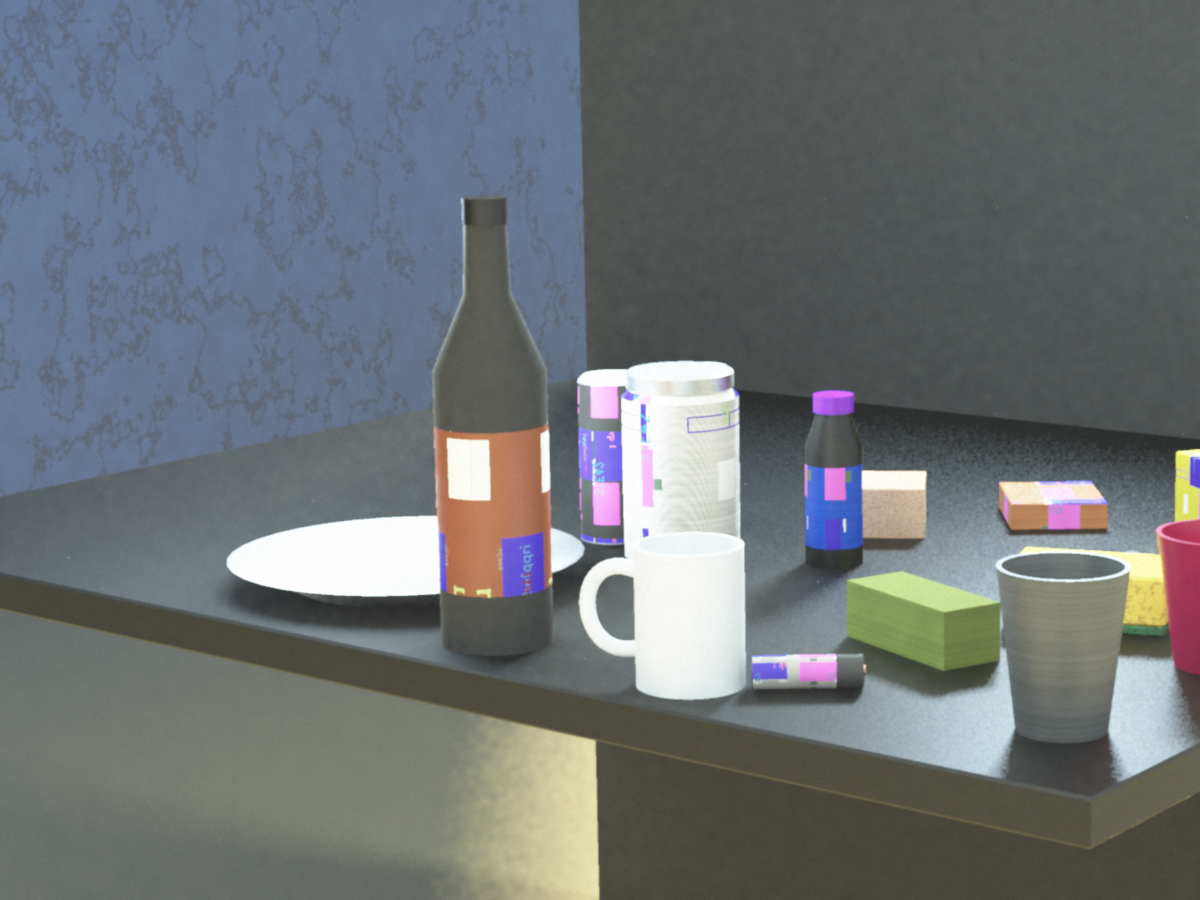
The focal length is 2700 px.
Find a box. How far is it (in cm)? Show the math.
Position in the image: (1052, 505)
Edge pixels: (999, 506), (1107, 505)
Apparent span = sqrt((1107 - 999)^2 + (506 - 505)^2) = 108 px
True span ≈ 8.8 cm
Distance from the camera = focal length * true span / apparent span = 2700 * 8.8 / 108 = 220.0 cm
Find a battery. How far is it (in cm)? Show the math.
Position in the image: (808, 671)
Edge pixels: (751, 672), (865, 670)
Apparent span = sqrt((865 - 751)^2 + (672 - 670)^2) = 114 px
True span ≈ 7.1 cm
Distance from the camera = focal length * true span / apparent span = 2700 * 7.1 / 114 = 168.2 cm
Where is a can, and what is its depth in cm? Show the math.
Position in the image: (601, 457)
Edge pixels: (603, 370), (603, 547)
Apparent span = 547 - 370 = 177 px
True span ≈ 13.8 cm
Distance from the camera = focal length * true span / apparent span = 2700 * 13.8 / 177 = 210.5 cm
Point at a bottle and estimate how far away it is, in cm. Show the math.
Position in the image: (833, 485)
Edge pixels: (834, 391), (834, 568)
Apparent span = 568 - 391 = 177 px
True span ≈ 13.3 cm
Distance from the camera = focal length * true span / apparent span = 2700 * 13.3 / 177 = 202.9 cm
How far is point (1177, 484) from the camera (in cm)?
214.0
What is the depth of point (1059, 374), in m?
2.599
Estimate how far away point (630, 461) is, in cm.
202.5
